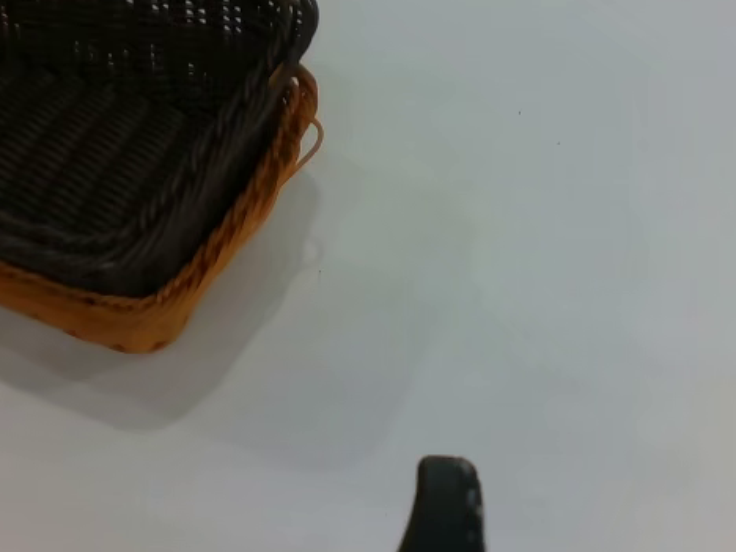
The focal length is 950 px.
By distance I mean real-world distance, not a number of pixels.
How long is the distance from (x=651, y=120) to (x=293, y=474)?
1.106ft

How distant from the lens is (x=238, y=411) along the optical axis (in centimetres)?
49.3

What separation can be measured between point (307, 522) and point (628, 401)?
0.18 m

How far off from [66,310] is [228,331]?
92 mm

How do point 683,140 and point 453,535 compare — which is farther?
point 683,140

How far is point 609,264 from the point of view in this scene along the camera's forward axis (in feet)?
1.85

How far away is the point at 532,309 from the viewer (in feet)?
1.78

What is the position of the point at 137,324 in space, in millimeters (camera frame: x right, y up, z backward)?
(-111, -23, -460)

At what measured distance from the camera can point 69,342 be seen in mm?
507

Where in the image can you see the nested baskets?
[98, 142]

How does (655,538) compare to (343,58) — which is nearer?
(655,538)

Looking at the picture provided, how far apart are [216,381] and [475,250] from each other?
0.556 ft

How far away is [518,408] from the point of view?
0.51 metres

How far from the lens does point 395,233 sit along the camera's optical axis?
1.847ft

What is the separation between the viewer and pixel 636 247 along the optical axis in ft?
1.88

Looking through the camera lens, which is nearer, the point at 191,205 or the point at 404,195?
the point at 191,205

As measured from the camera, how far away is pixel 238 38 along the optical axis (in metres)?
0.53

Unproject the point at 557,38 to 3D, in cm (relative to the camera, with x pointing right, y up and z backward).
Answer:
(13.1, 16.5, -66.5)
